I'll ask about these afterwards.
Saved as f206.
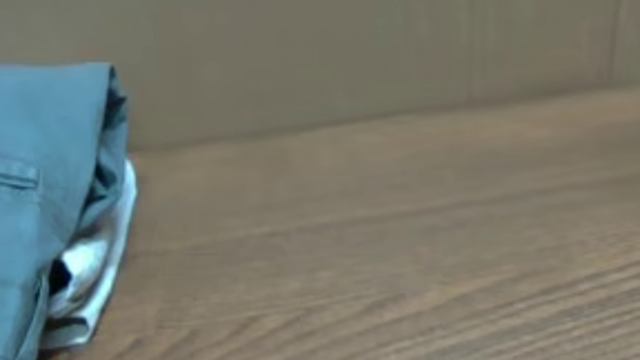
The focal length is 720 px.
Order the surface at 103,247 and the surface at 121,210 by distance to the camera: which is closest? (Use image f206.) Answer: surface at 103,247
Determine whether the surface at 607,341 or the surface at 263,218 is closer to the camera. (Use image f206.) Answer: surface at 607,341
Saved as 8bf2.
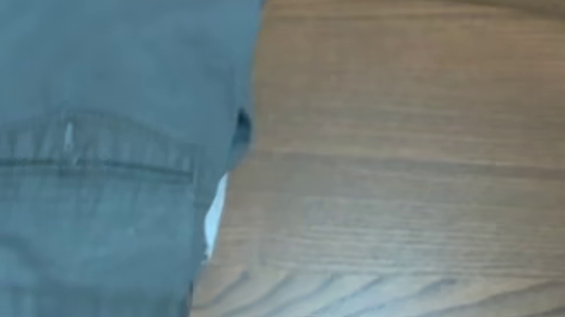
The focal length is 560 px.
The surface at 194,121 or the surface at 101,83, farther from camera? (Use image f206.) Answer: surface at 194,121
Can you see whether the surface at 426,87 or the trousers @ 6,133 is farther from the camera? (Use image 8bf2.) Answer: surface at 426,87
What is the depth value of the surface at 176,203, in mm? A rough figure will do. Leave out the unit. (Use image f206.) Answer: 531
